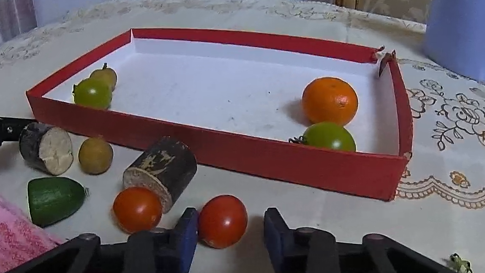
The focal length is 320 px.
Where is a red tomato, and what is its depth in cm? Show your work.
Position in the image: (224, 217)
Opposite edges: (222, 195), (222, 248)
Size in the image = 248 - 195 = 53 px
Actual size ~ 2.7 cm
Distance from the camera = focal length * actual size / size in the image = 320 * 2.7 / 53 = 16.3 cm
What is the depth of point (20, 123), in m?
0.208
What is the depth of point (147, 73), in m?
0.342
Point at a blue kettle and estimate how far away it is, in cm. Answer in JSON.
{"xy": [472, 36], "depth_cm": 31.9}
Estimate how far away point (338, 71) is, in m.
0.329
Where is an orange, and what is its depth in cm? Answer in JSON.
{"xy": [329, 99], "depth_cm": 23.2}
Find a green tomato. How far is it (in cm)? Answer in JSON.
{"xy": [92, 91], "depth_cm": 25.7}
